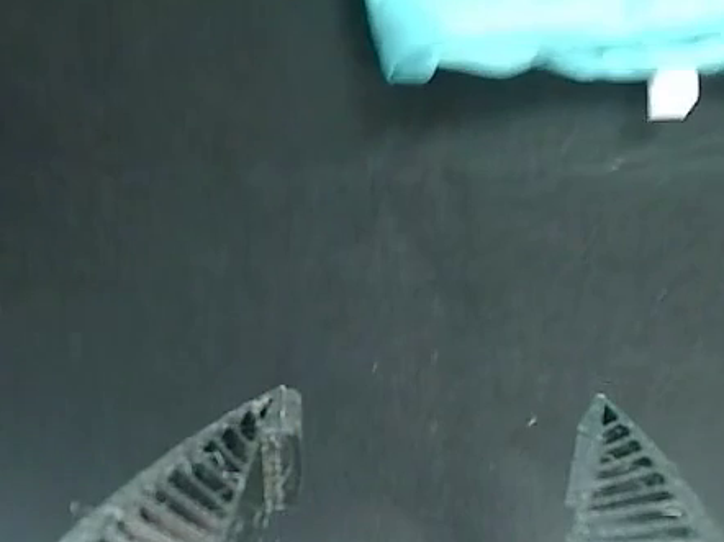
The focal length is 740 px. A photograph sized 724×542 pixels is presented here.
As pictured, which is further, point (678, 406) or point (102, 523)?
point (678, 406)

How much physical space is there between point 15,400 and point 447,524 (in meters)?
0.172

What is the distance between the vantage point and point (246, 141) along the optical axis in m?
0.281

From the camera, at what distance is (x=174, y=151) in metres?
0.278

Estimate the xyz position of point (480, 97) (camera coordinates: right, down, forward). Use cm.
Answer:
(4.5, -6.6, 29.1)

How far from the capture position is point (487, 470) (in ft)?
0.955

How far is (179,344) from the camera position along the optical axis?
27.9 cm

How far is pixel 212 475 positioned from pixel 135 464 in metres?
0.191

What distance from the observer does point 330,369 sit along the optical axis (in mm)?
285

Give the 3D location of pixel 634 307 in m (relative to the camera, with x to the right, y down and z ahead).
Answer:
(0.106, 0.014, 0.297)

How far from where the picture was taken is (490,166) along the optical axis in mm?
291

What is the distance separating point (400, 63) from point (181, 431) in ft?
0.518

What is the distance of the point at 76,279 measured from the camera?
0.275 meters

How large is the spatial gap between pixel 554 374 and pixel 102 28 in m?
0.216

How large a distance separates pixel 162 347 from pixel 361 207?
93mm

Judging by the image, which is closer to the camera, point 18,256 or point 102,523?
point 102,523

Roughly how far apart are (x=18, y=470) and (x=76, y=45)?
16.1 cm

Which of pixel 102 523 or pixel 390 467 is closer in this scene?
pixel 102 523

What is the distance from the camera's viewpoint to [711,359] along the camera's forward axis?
0.983 ft

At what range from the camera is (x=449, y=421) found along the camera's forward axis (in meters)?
0.290

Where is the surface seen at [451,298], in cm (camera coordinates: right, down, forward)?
(3.4, 1.1, 29.0)
